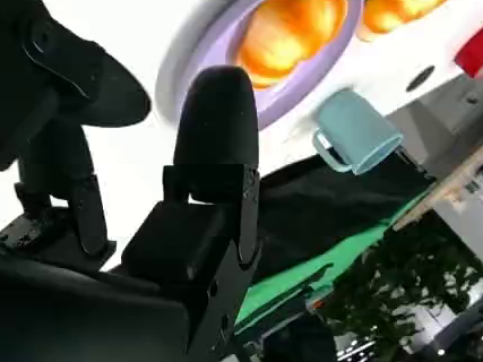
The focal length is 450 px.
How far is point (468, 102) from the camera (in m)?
1.81
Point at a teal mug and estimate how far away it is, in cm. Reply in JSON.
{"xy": [360, 132], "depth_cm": 55.5}
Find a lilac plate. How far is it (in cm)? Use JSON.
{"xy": [214, 50], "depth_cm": 34.8}
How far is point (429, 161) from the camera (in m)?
1.99
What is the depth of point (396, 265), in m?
3.80
